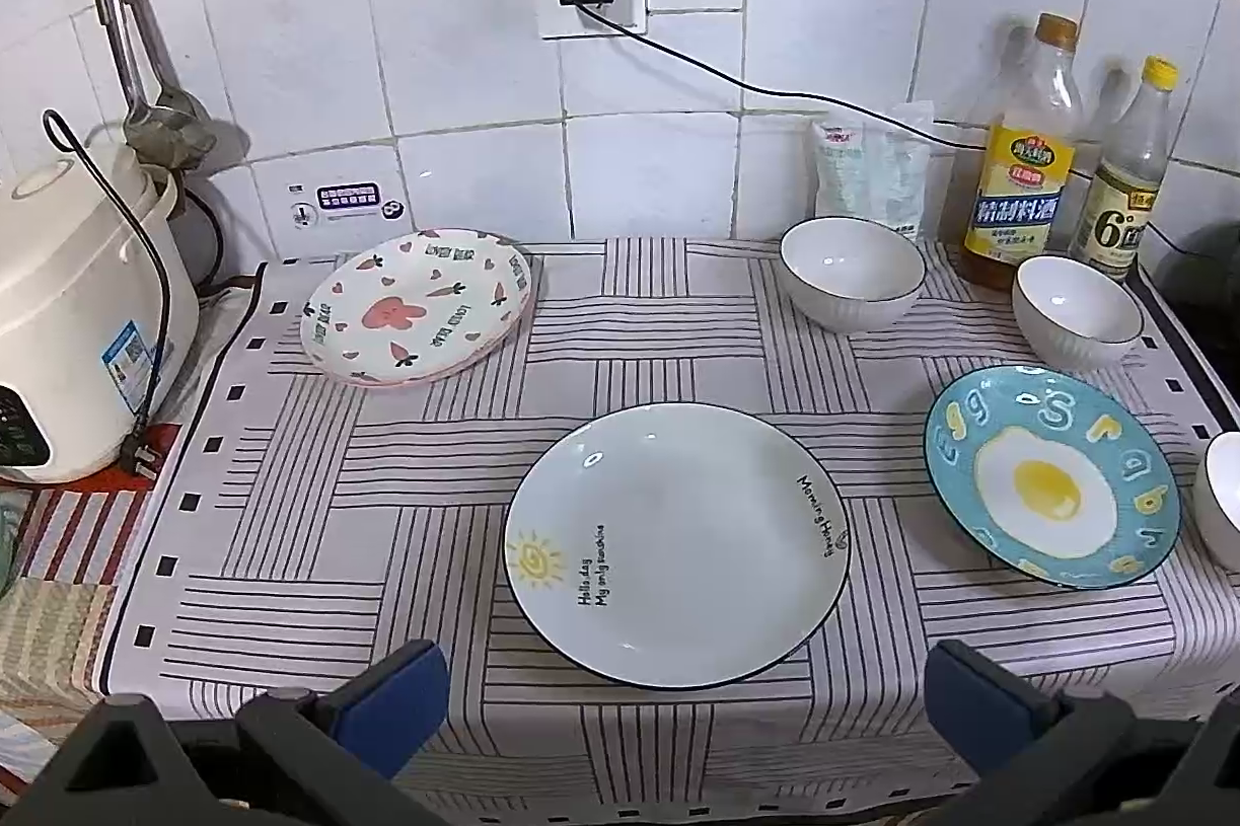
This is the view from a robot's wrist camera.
(1) Hey, which is nearer the camera, the rice cooker or the pink-patterned plate at (419, 307)? Reply in plain English.
Solution: I'd say the rice cooker.
(2) how wide the white sun plate at (674, 543) is in cm? Reply in plain English.
Solution: 20.6 centimetres, roughly.
(3) How far away from the viewer does the blue egg plate at (1050, 474) sit in cm? Reply in plain English.
Solution: Estimated at 50.8 centimetres.
(4) What depth does the camera see the bottles at in cm? Reply in plain English.
Solution: The bottles sit about 56.6 centimetres away.
(5) Please give distance of the blue egg plate at (1050, 474) from the bottles at (1122, 197). (Unit: cm) Reply in plain English.
Solution: Straight line: 29.1 centimetres.
